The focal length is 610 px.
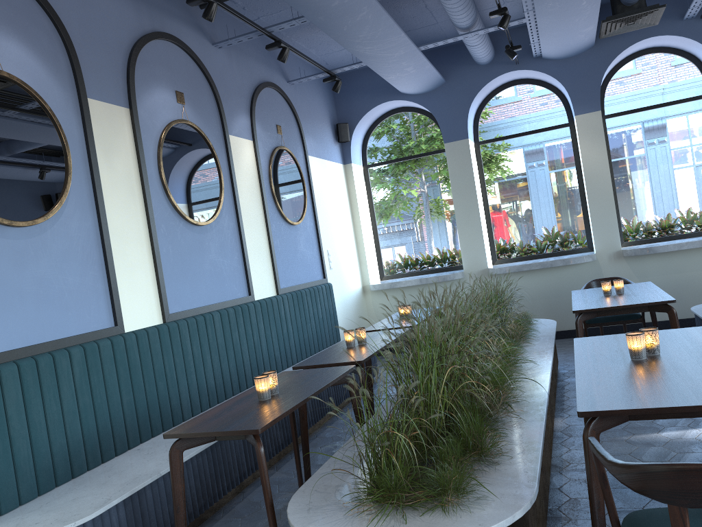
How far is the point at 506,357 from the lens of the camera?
4015 millimetres

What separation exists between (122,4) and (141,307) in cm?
218

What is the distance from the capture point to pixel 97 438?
3484mm

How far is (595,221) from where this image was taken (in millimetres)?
7361

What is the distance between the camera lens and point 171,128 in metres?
4.70

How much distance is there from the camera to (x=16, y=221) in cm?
324

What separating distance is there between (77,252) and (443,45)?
18.7 ft

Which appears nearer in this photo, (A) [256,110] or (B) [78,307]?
(B) [78,307]

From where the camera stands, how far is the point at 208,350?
15.2ft

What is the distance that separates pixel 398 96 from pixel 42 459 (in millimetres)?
6316

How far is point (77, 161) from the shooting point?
12.3ft

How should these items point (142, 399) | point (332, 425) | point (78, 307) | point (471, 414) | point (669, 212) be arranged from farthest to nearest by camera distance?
point (669, 212), point (332, 425), point (142, 399), point (78, 307), point (471, 414)

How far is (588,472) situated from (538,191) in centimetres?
636

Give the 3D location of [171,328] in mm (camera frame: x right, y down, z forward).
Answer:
(-1255, 454, 4257)

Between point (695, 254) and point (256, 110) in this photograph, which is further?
point (695, 254)

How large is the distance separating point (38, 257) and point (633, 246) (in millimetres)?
6659

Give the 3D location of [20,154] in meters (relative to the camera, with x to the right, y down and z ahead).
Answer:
(-1.82, -0.60, 3.34)

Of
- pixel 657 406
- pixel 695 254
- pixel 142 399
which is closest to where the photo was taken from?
pixel 657 406

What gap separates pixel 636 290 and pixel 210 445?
3.70m

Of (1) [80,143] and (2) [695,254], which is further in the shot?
(2) [695,254]

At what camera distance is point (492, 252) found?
8.26 m

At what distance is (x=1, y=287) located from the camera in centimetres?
313

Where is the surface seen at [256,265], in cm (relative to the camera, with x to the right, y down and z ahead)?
(-88, 2, 568)
